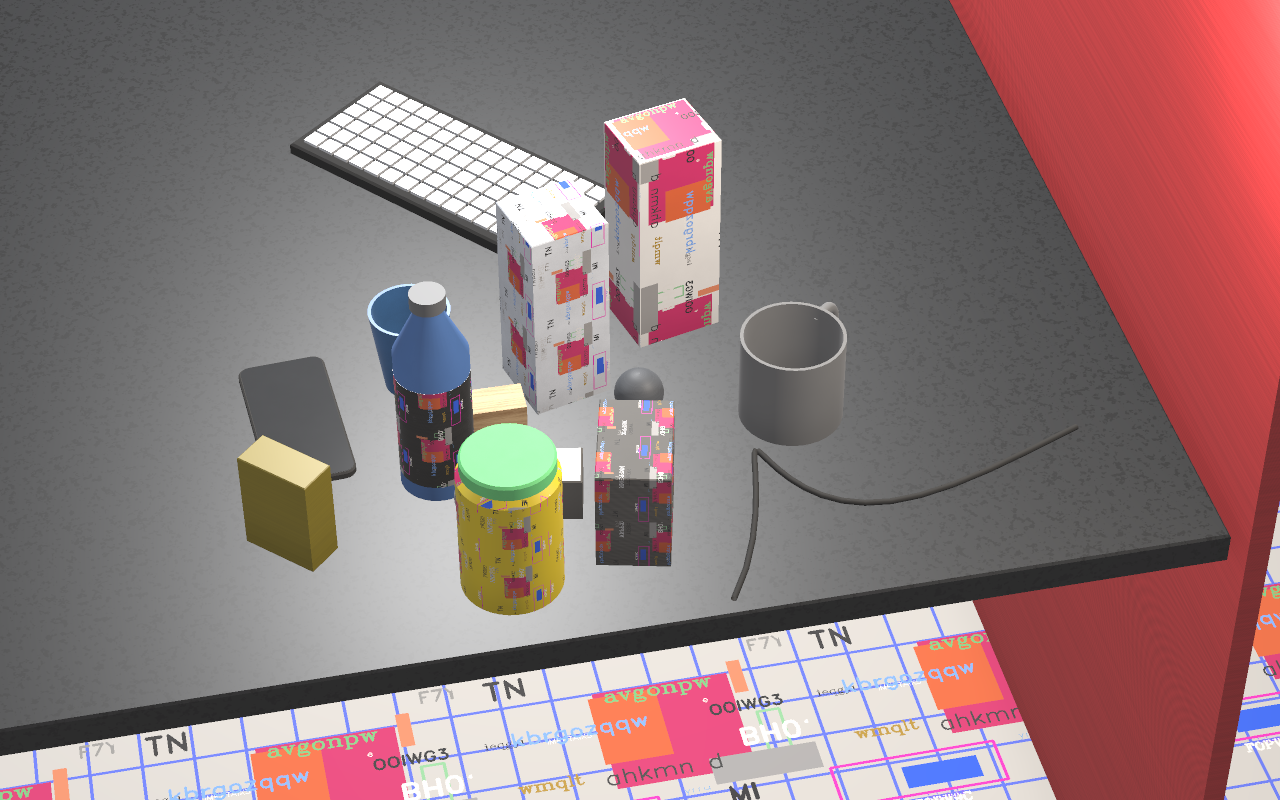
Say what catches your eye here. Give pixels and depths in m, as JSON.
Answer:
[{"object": "bottle", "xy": [431, 394], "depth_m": 2.453}, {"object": "jar", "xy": [510, 519], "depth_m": 2.353}]

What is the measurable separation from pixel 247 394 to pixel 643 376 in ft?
1.128

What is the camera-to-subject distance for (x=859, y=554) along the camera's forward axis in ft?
8.142

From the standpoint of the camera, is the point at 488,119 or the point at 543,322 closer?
the point at 543,322

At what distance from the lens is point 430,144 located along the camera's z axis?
9.435 feet

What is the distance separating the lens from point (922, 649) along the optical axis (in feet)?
10.940

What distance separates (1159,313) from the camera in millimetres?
2631

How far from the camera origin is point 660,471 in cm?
241.5

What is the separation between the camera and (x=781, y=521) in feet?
8.239

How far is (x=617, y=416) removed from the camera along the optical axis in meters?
2.464

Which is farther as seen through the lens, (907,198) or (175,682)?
(907,198)

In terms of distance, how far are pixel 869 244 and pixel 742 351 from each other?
0.283m

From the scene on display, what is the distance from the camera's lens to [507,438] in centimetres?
237.9

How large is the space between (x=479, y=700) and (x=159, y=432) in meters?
0.782

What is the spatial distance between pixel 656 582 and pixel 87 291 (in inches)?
24.95

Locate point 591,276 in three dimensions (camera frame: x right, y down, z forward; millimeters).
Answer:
(-41, -103, 2542)

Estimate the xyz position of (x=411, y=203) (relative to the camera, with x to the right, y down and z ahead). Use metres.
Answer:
(-0.212, -0.182, 2.815)
